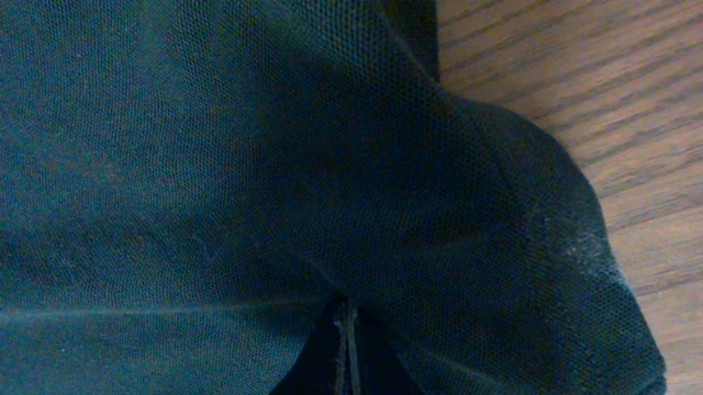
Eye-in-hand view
Prompt: Side offset from my fingertips to the dark fabric @ x=253, y=169? Use millimeters.
Response: left by 24

Prompt: The dark fabric @ x=253, y=169 — how far ahead of the fingertips along the approach axis? Use millimeters. Digits only.
Response: 11

Prompt: how far up or down should you move the gripper, in its own frame, to line up on the dark fabric @ x=253, y=169? Use millimeters.
Response: up by 40

